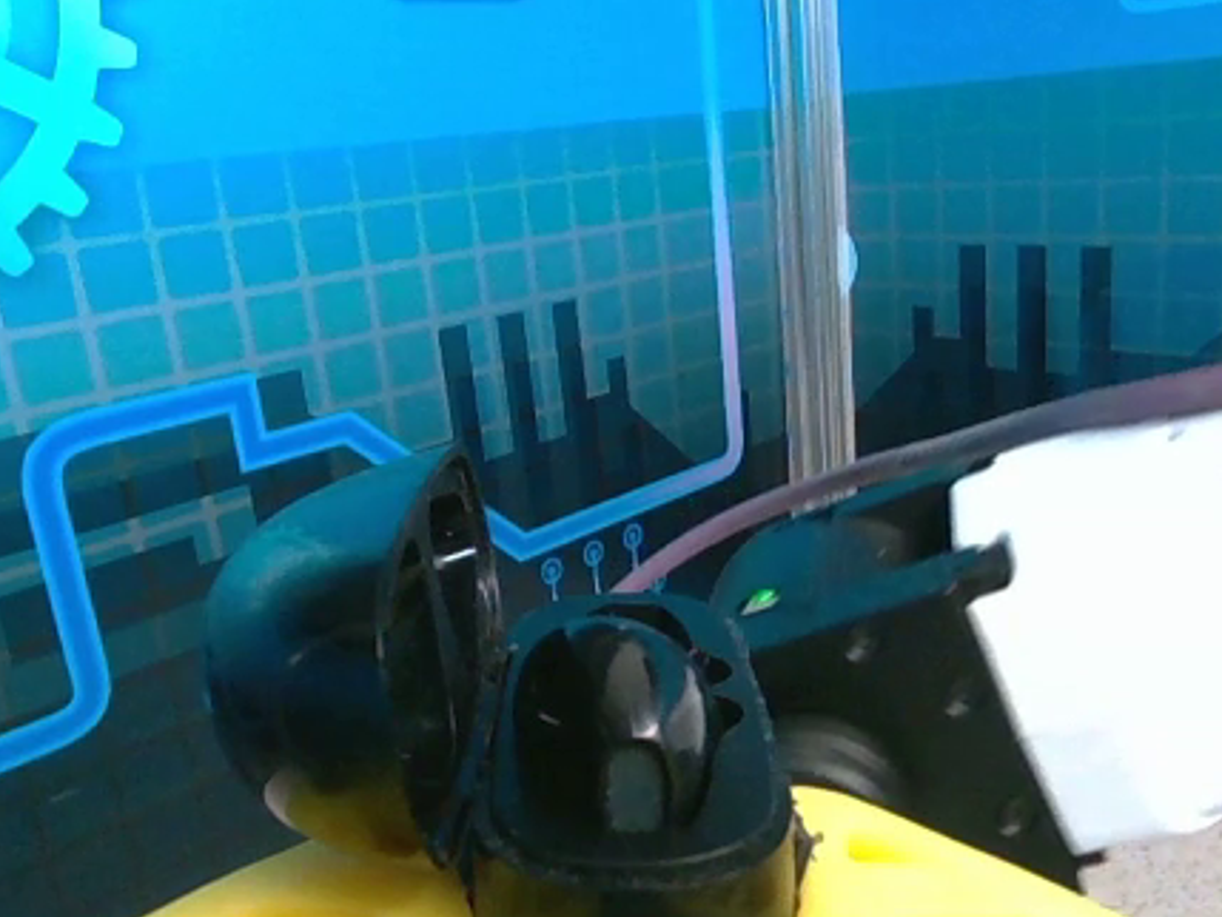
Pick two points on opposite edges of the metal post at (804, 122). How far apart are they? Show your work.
Physical size ≈ 4.9 cm
Opposite edges: (772, 124), (840, 121)
Size in the image = √((840 - 772)² + (124 - 121)²) = 68 px
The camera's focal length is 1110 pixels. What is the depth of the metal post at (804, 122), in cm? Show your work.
Distance from the camera = focal length × physical size / size in the image = 1110 × 4.9 / 68 = 80.0 cm
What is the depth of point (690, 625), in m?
0.09
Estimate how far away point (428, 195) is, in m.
0.63
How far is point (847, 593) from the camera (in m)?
0.18
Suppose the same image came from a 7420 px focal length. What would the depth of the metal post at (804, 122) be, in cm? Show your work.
Distance from the camera = focal length × physical size / size in the image = 7420 × 4.9 / 68 = 534.7 cm
